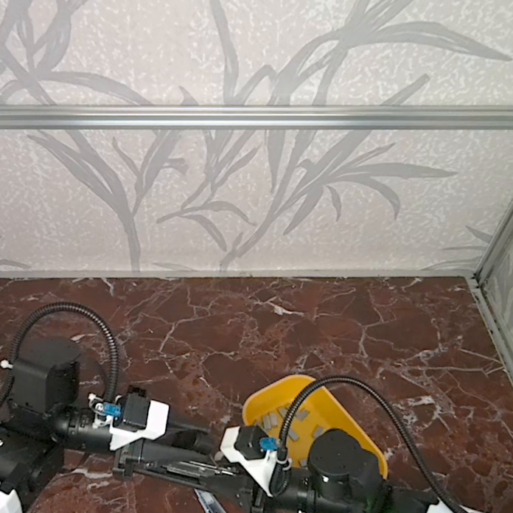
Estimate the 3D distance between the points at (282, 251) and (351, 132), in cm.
30.9
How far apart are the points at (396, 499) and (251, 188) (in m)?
0.698
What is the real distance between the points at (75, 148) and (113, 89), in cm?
14.5
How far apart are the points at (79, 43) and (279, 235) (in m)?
0.555
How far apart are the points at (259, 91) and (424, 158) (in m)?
0.362
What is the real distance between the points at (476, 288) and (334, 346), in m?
0.409
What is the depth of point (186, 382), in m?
1.062
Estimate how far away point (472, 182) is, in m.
1.105
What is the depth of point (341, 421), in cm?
94.3
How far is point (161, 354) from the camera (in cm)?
110.4
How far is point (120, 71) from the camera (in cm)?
92.1
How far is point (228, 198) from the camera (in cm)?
112.5
